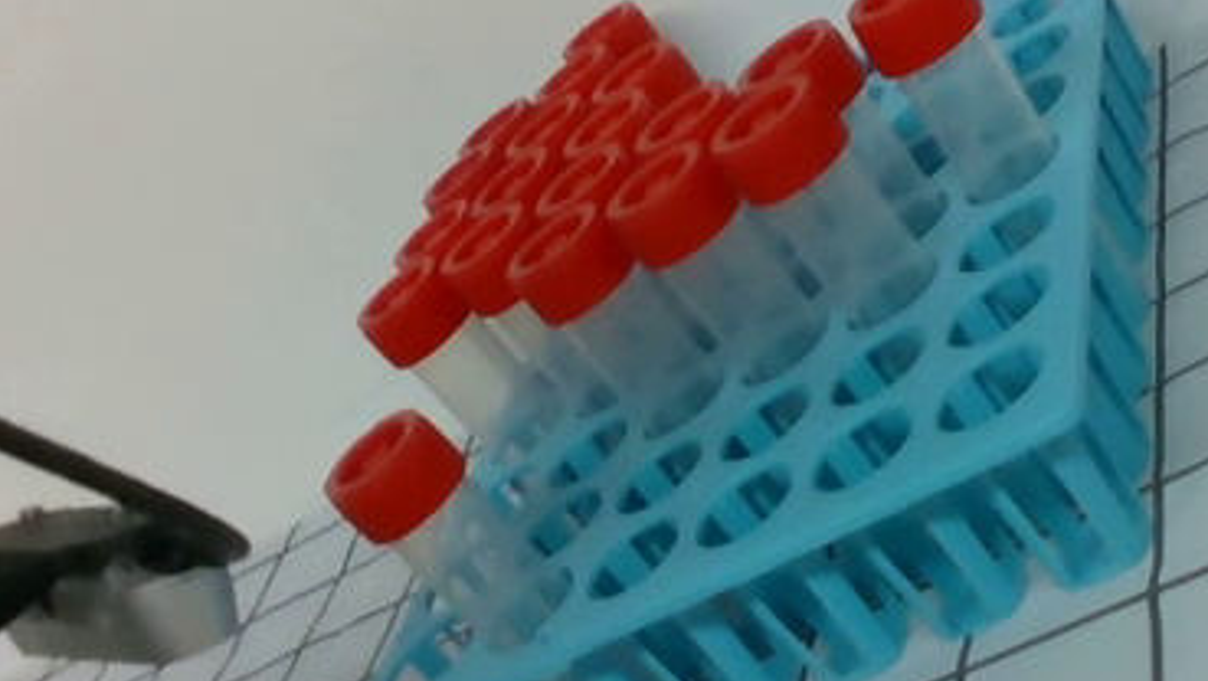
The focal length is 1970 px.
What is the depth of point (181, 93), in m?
0.651
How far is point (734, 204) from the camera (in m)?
0.441
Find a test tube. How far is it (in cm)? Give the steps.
Position in the image: (921, 34)
Edge pixels: (914, 104), (996, 50)
Size in the image = sqrt((996 - 914)**2 + (104 - 50)**2) = 98 px
Actual size ~ 2.2 cm
Distance from the camera = focal length * actual size / size in the image = 1970 * 2.2 / 98 = 44.2 cm
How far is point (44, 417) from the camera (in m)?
0.748
